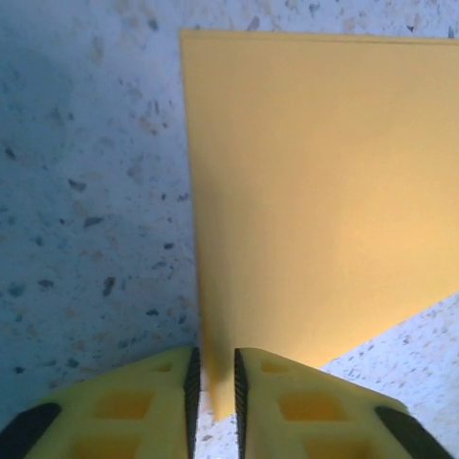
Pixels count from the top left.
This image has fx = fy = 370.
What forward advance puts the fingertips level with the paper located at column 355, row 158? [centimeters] ~4 centimeters
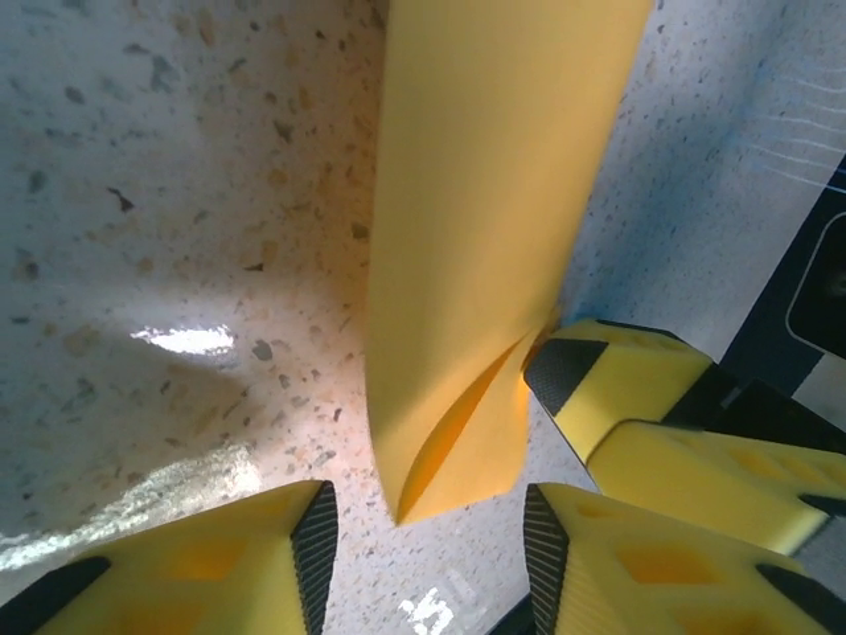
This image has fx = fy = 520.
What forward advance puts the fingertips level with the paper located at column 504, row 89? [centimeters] ~3 centimeters
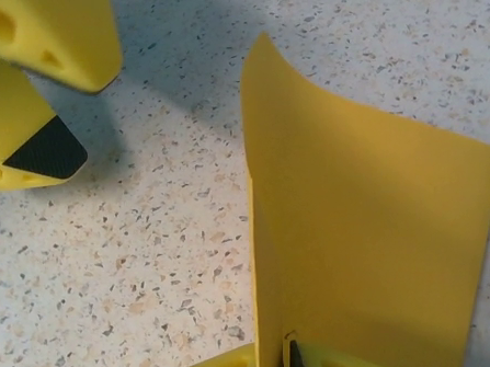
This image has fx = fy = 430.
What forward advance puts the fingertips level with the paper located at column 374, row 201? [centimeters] ~6 centimeters
